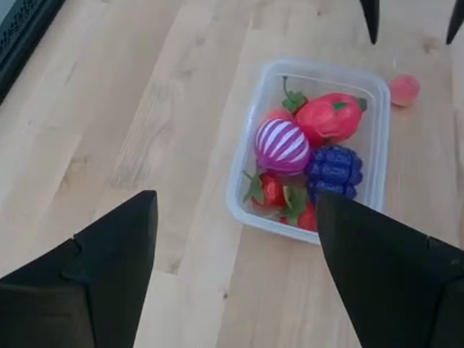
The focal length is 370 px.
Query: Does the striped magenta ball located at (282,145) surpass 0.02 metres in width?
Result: yep
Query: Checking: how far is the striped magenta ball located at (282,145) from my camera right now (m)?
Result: roughly 0.324 metres
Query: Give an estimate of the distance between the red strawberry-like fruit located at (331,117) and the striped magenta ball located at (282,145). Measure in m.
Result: roughly 0.057 metres
